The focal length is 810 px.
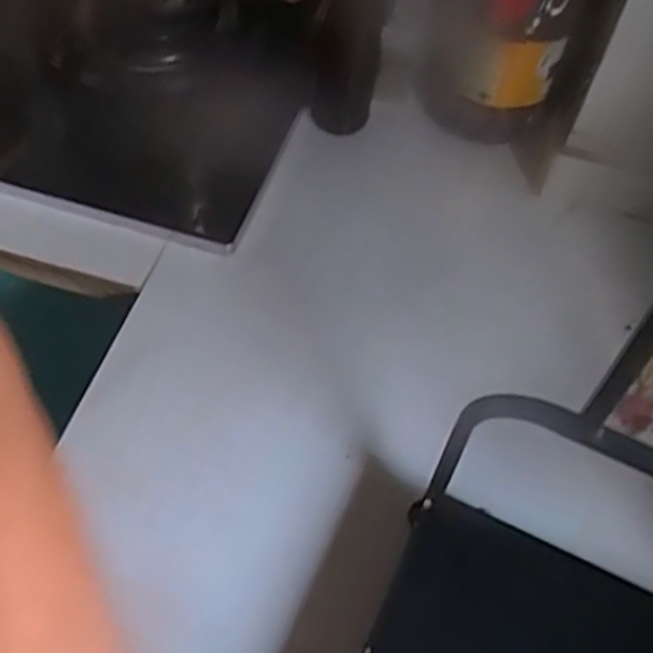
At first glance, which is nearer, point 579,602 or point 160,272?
point 579,602

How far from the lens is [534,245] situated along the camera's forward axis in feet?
2.251

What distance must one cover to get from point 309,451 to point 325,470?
1.8 cm

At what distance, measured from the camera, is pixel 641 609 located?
0.474 metres

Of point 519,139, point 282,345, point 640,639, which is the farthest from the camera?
point 519,139

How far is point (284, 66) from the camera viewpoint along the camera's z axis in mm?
764

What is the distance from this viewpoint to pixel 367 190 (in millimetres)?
734

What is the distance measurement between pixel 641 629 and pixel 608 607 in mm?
20

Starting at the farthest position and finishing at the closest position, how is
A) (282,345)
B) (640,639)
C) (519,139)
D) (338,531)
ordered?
1. (519,139)
2. (282,345)
3. (338,531)
4. (640,639)

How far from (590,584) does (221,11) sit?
0.569 m

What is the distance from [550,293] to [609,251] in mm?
58

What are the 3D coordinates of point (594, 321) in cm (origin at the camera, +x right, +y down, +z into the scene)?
(21.1, -0.6, 64.7)

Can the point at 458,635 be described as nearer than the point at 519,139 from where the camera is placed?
Yes

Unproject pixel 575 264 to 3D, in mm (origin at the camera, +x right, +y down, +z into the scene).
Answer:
(204, -52, 667)

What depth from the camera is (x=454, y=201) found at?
0.713 m

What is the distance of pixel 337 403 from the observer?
57.1 cm

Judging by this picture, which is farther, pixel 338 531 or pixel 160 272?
pixel 160 272

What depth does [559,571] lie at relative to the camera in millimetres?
487

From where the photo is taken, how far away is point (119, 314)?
24.33 inches

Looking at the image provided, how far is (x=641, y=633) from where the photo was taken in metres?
0.469

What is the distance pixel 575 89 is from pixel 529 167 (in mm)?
75

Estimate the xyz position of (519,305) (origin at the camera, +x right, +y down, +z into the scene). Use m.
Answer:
(0.160, -0.019, 0.674)

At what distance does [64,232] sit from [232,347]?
164mm
